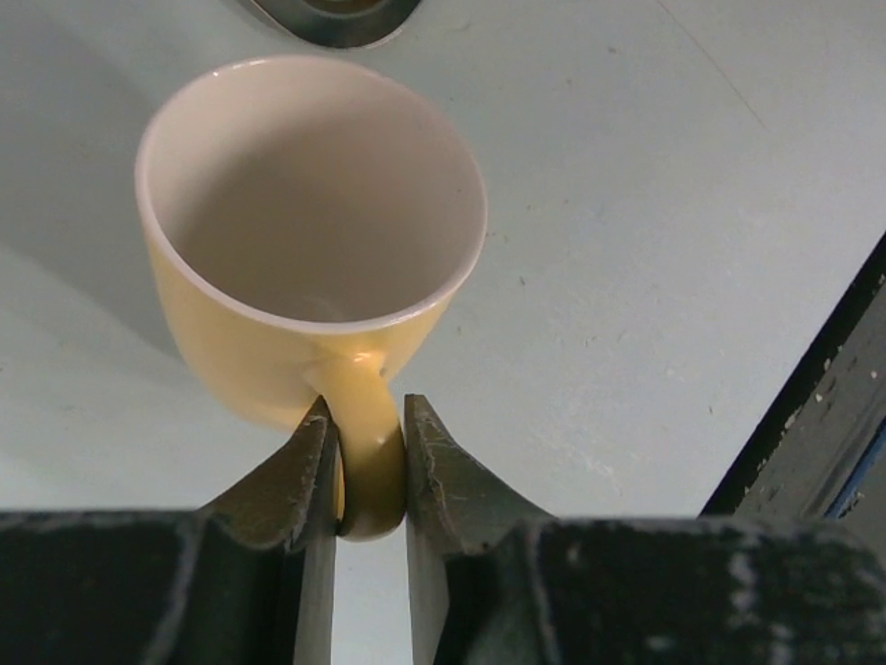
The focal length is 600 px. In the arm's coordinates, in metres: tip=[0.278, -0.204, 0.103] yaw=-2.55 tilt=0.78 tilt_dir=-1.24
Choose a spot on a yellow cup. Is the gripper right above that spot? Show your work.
Yellow cup: at (312, 193)
Where the gripper would land: (320, 351)
Offset right in the picture ≈ -0.010 m
Offset up in the picture ≈ 0.057 m
Picture right, in the arm's axes = (cos(yaw), sin(yaw)) = (cos(-2.55), sin(-2.55)) = (-0.830, -0.558)
Picture up, in the arm's axes = (-sin(yaw), cos(yaw)) = (0.558, -0.830)
Move = offset right * picture right + offset up * picture up = -0.010 * (-0.830, -0.558) + 0.057 * (0.558, -0.830) = (0.040, -0.042) m
Target = tip + move = (0.278, -0.204) + (0.040, -0.042) = (0.318, -0.246) m
Distance to move = sqrt(0.040^2 + (-0.042)^2) = 0.058 m
Lined up (within 0.02 m)? 0.058 >= 0.02, so no
